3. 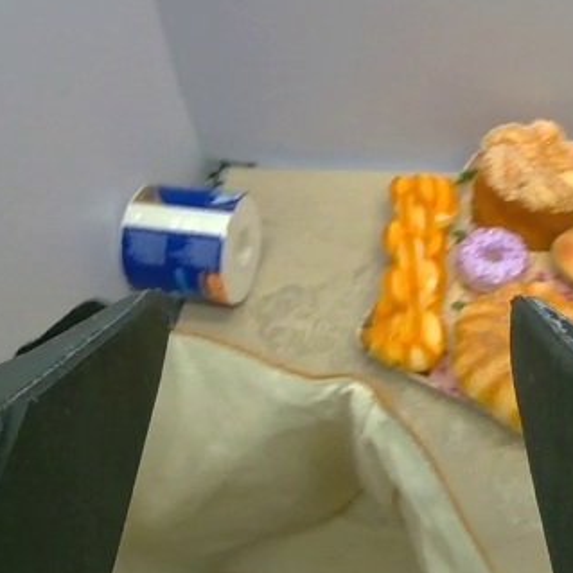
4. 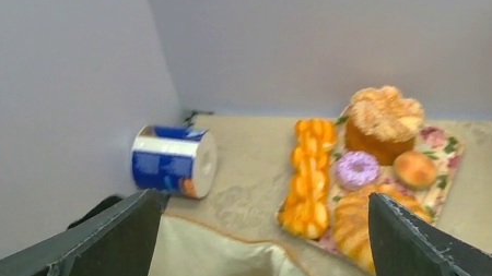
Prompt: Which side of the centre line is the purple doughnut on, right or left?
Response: right

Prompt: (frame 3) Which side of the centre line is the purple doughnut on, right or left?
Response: right

